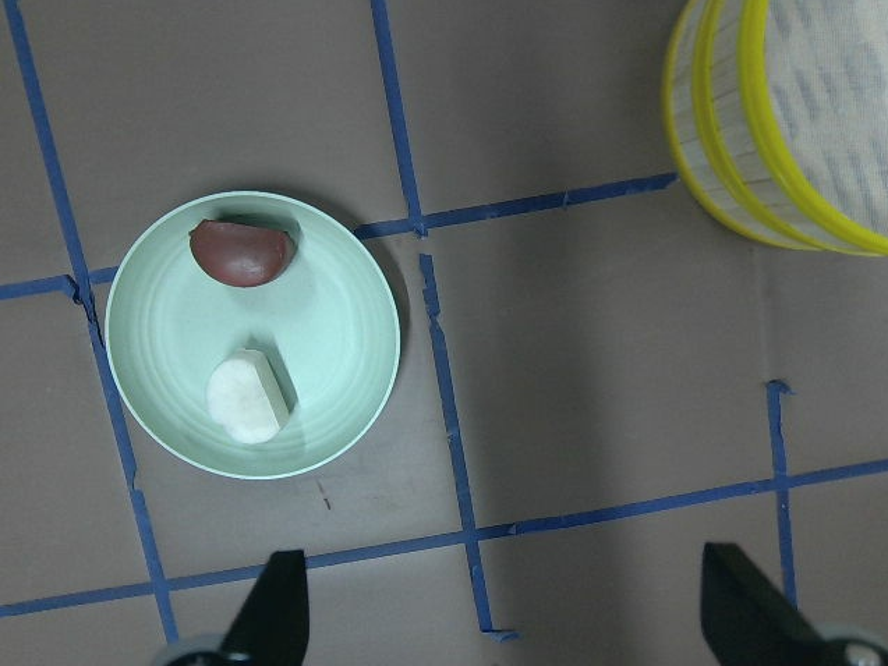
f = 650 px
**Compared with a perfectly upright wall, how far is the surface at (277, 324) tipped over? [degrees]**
90 deg

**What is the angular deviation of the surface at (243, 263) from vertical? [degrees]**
83 deg

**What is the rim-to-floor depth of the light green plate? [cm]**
2.4 cm

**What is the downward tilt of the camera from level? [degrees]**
81 deg

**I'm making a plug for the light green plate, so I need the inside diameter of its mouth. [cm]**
19.0 cm

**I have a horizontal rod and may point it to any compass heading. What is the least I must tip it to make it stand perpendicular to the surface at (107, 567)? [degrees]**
90 deg

